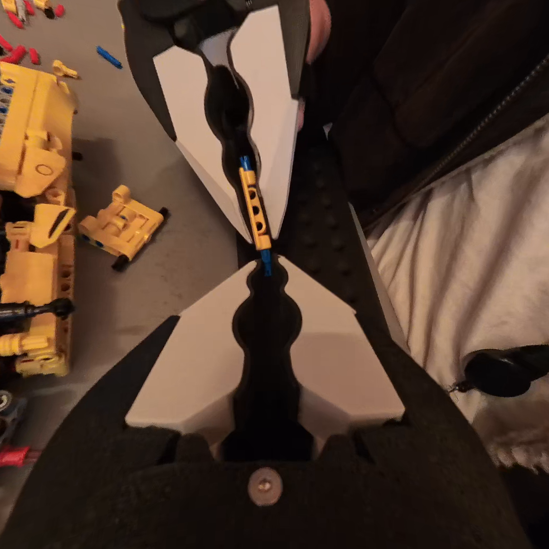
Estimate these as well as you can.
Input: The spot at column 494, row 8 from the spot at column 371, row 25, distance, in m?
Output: 0.084 metres.
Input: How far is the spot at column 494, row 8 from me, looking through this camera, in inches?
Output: 6.8 inches.
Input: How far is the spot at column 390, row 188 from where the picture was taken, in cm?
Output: 26.0 centimetres.
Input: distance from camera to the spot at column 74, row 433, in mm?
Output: 59 millimetres.
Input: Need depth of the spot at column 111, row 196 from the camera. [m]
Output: 0.195 metres.
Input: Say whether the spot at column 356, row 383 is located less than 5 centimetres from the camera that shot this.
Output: No.
